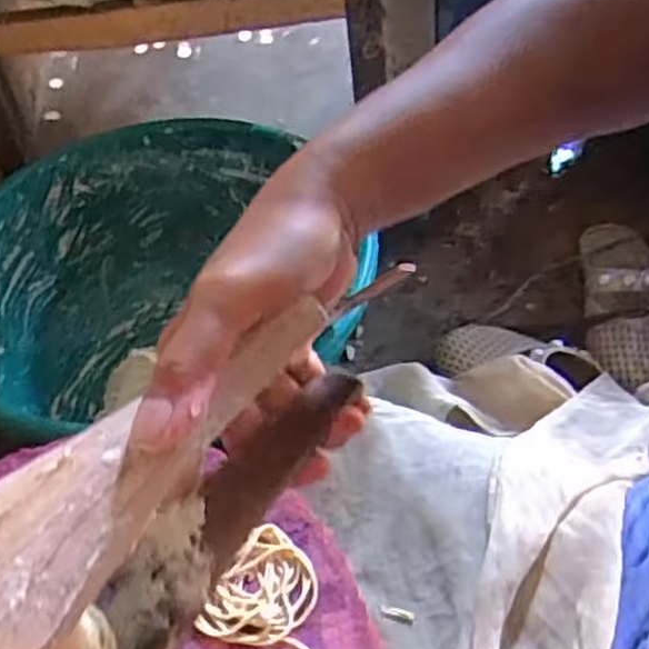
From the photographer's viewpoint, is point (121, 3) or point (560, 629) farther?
point (121, 3)

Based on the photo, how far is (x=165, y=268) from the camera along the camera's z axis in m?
1.025

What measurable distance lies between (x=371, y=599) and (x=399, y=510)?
0.066m

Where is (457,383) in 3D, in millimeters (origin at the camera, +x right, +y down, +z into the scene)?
(134, 60, 839)

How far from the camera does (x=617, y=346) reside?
84.4cm

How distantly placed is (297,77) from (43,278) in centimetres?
59.5

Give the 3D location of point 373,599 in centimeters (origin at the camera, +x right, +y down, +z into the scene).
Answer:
(3.4, 19.1, 57.8)

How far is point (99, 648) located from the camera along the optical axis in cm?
30.1

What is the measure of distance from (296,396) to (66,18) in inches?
30.64

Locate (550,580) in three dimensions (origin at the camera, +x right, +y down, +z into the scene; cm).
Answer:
(14.3, 16.2, 53.0)

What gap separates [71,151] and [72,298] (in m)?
0.177

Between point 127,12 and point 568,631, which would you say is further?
point 127,12

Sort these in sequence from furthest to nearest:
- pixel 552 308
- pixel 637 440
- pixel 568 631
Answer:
pixel 552 308 → pixel 637 440 → pixel 568 631

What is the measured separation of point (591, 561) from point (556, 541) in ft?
0.088

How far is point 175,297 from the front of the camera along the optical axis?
101.7 cm

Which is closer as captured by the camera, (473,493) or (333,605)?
(333,605)

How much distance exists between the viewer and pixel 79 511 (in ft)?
0.844

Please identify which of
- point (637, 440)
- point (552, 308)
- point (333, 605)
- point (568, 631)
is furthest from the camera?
point (552, 308)

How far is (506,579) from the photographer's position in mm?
523

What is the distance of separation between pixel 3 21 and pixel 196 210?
32.0 cm

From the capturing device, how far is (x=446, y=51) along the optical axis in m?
0.372

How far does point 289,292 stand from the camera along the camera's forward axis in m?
0.303

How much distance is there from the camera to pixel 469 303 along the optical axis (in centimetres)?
96.7
